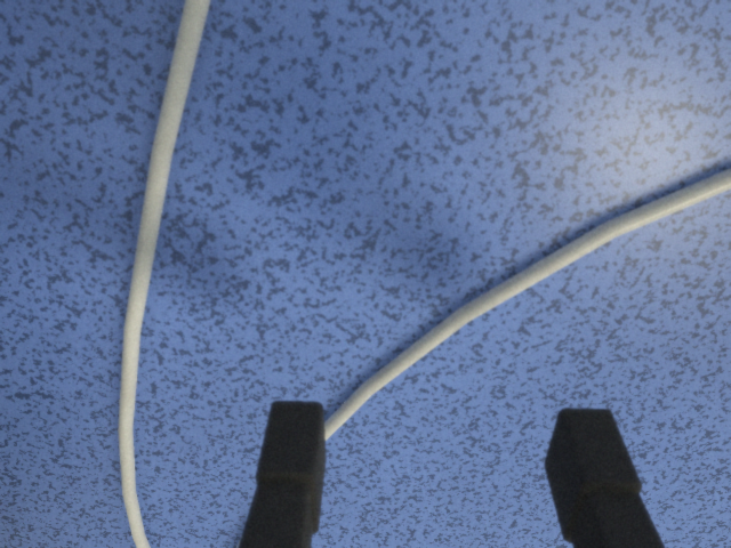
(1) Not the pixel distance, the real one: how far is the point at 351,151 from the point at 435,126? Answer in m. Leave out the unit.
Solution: 0.015
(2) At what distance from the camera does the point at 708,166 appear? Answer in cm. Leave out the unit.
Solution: 10.4
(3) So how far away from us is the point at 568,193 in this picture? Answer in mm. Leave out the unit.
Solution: 107
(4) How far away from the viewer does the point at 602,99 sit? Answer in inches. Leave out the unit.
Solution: 3.8
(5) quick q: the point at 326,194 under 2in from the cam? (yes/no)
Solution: No.
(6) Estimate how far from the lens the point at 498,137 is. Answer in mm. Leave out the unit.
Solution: 101
